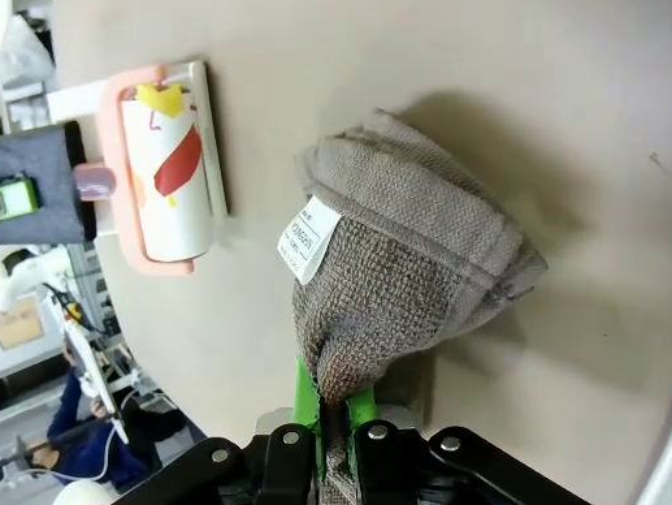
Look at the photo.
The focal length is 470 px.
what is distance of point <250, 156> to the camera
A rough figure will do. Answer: 28 cm
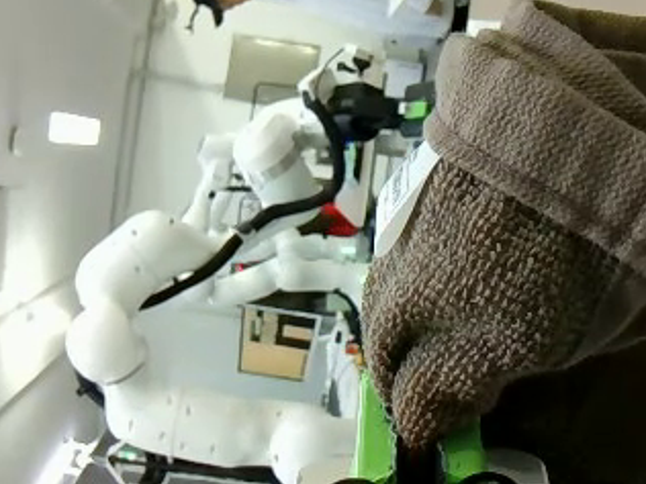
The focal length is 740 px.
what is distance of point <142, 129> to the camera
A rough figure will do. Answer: 624 cm
